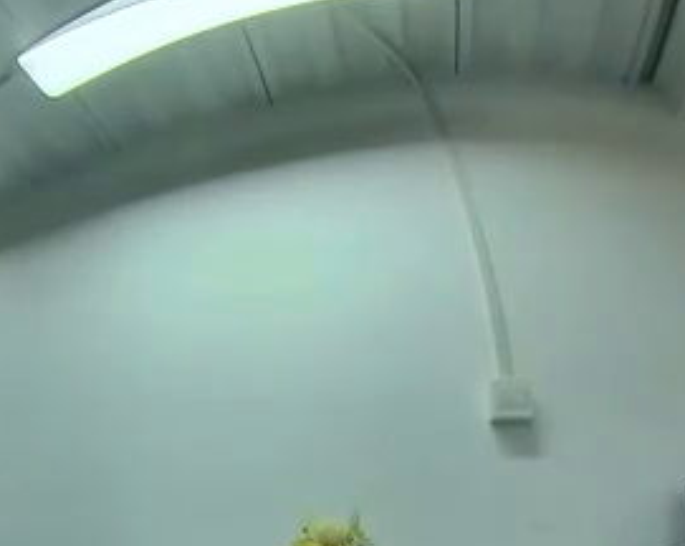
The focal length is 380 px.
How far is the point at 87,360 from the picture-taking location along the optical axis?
1.021 metres

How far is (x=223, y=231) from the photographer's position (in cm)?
124.9

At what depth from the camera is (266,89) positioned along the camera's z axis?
1.615 m

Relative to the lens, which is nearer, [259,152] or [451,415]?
[451,415]

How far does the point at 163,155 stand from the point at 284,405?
1268 mm

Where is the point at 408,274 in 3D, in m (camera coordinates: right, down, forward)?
(0.176, 0.001, 1.073)

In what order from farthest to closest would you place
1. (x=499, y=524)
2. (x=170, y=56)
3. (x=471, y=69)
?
(x=471, y=69) > (x=170, y=56) > (x=499, y=524)

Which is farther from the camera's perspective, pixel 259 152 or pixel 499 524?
pixel 259 152

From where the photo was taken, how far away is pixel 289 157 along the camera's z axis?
1.420 meters

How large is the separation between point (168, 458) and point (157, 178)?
45.33 inches

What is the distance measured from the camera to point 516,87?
154.8cm

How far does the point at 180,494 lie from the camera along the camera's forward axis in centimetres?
75.9

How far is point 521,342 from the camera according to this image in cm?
93.2

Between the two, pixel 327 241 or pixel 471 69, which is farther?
pixel 471 69

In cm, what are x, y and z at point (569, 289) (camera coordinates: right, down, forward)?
(59.8, 1.6, 100.8)

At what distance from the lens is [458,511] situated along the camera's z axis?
2.340ft

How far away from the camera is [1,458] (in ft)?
2.726

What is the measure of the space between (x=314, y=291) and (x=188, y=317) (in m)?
0.381

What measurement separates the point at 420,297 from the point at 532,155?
68.5 cm

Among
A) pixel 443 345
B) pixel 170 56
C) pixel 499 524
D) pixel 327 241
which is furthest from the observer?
pixel 170 56

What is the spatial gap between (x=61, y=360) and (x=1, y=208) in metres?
1.375

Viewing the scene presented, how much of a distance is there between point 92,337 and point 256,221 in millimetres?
672

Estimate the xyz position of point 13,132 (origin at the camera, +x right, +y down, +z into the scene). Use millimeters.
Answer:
(-1460, -792, 1430)
